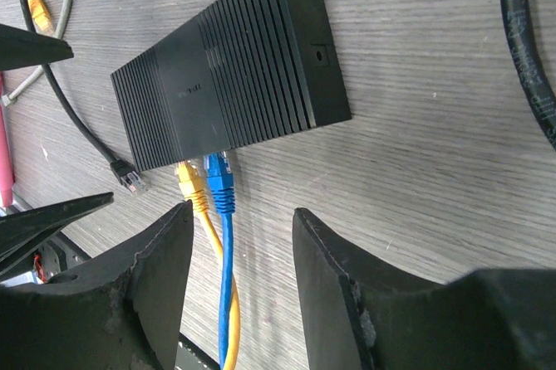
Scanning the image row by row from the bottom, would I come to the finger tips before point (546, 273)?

No.

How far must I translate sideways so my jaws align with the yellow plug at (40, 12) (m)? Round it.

0.18 meters to the left.

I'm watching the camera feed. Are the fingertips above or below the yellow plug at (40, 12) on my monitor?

Below.

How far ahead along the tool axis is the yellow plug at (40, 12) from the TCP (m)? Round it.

Approx. 0.23 meters.

